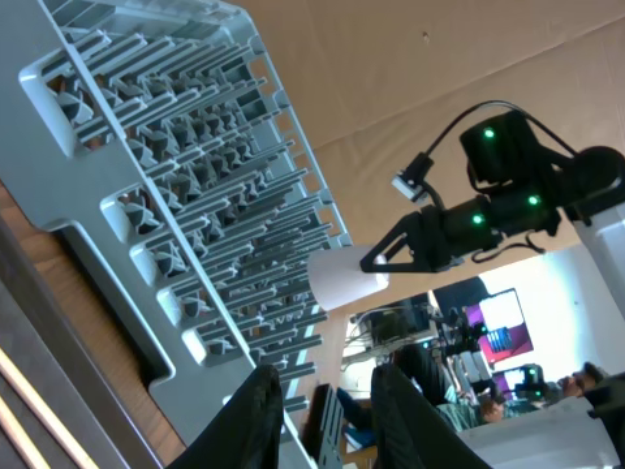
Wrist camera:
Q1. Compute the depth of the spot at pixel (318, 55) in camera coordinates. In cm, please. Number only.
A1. 84.8

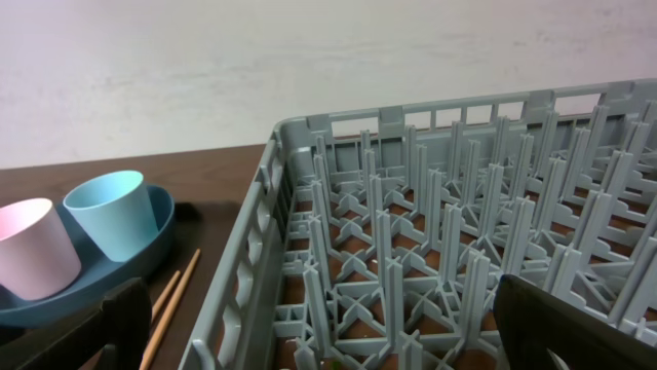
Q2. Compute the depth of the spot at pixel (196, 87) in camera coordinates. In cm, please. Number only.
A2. 58.7

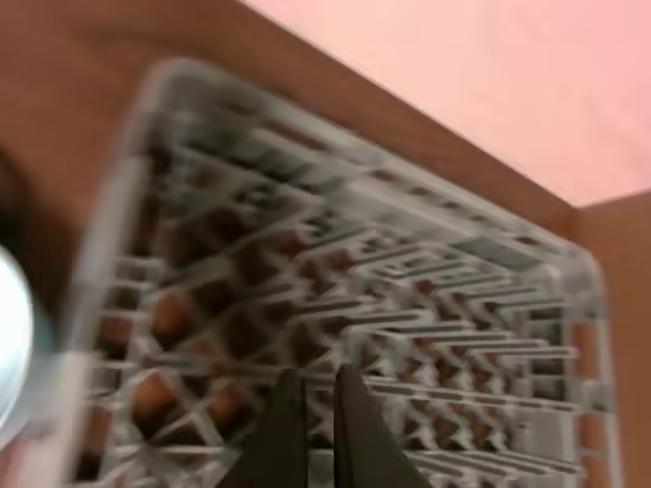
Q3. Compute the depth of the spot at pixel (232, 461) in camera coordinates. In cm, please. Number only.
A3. 29.2

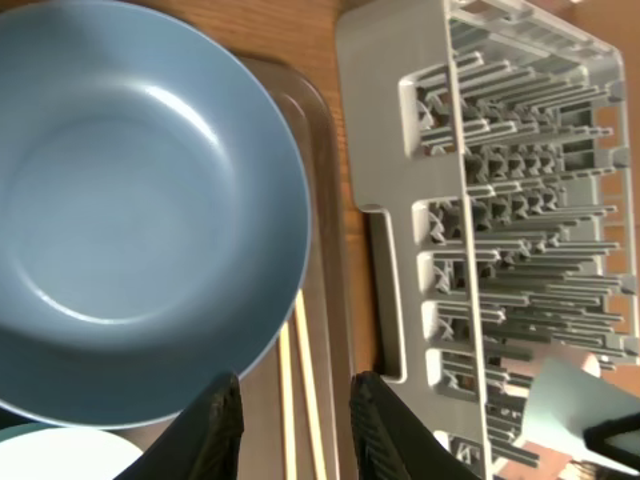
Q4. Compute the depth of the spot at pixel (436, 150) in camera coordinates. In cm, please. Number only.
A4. 33.2

